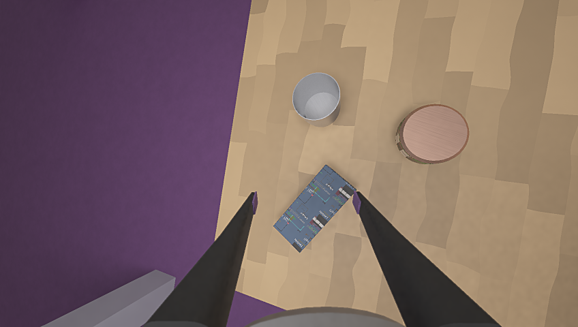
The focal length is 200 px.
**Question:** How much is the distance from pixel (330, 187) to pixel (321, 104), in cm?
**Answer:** 14.6 cm.

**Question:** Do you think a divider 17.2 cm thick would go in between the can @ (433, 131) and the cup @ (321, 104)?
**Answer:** No.

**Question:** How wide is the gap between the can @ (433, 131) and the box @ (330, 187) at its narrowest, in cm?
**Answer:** 9.0 cm.

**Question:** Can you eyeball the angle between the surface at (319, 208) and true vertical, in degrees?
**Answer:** 90 degrees.

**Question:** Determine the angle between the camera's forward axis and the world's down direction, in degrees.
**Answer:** 17 degrees.

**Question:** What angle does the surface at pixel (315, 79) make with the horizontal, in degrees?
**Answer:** 89 degrees.

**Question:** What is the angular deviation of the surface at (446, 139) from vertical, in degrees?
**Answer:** 90 degrees.

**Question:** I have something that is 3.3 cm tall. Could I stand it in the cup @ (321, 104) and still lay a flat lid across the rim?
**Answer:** Yes.

